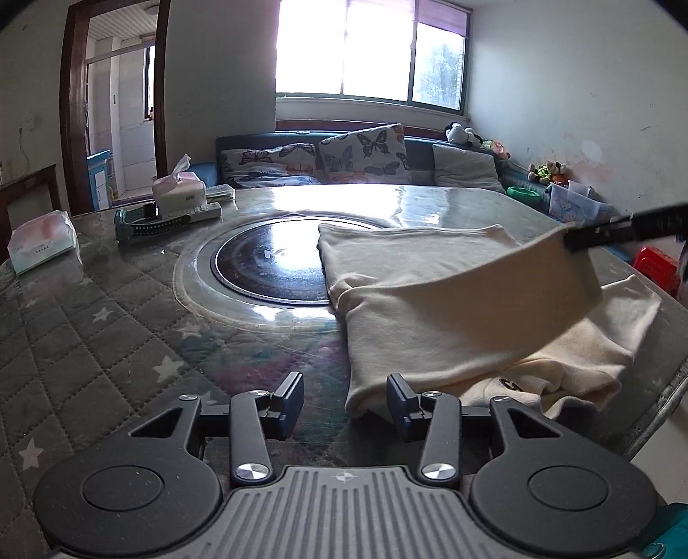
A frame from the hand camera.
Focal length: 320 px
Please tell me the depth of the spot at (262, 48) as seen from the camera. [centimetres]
163.1
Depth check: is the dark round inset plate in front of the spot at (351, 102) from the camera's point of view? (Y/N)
Y.
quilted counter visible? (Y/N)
Y.
